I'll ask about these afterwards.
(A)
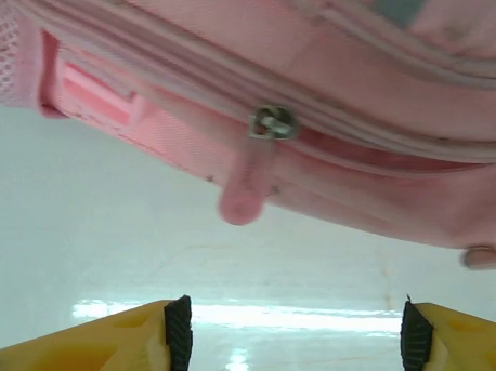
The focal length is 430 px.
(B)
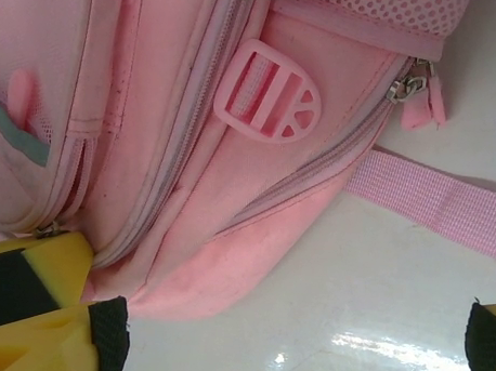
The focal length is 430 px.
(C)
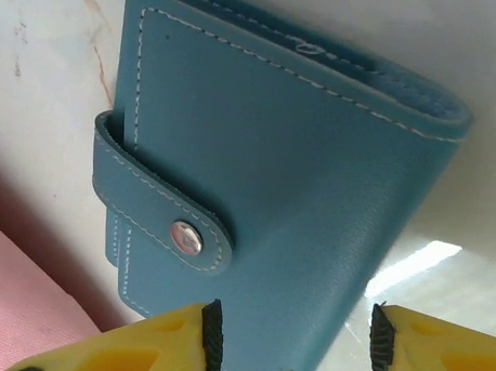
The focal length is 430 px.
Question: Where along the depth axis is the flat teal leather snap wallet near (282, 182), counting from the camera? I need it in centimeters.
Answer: 8.8

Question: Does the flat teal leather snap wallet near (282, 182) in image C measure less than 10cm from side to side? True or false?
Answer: True

